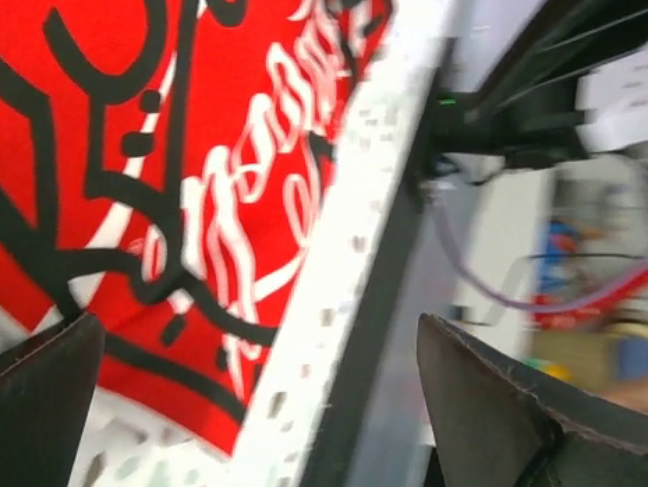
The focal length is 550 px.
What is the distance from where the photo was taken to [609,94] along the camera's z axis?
0.471 meters

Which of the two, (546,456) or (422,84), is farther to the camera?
(422,84)

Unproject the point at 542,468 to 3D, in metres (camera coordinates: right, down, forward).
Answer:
(0.032, 0.032, 0.081)

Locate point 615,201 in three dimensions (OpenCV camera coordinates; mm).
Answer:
(1732, -251, 3339)

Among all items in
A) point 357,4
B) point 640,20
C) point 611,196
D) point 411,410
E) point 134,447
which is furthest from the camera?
point 611,196

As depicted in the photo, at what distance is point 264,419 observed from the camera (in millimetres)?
294

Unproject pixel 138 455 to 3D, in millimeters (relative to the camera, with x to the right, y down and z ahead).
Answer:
(-67, 77, 194)

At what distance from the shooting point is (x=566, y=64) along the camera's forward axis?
234 millimetres

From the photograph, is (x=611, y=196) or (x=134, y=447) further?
(x=611, y=196)

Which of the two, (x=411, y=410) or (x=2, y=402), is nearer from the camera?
(x=2, y=402)

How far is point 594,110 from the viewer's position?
0.473m

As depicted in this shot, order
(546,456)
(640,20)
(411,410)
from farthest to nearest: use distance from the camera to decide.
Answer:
(411,410) → (640,20) → (546,456)

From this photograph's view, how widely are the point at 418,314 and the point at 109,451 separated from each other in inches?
20.70

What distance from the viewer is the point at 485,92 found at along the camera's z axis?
228 mm

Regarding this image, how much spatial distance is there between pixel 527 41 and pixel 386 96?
215 millimetres

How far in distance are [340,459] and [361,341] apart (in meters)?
0.096

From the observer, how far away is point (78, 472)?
0.543ft

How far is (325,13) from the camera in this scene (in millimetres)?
247

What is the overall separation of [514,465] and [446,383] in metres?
0.036

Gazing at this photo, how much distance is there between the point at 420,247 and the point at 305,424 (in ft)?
1.005

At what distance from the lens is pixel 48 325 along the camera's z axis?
0.134 m

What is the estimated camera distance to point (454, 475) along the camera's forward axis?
11.9cm

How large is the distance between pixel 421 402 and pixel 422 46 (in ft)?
1.661
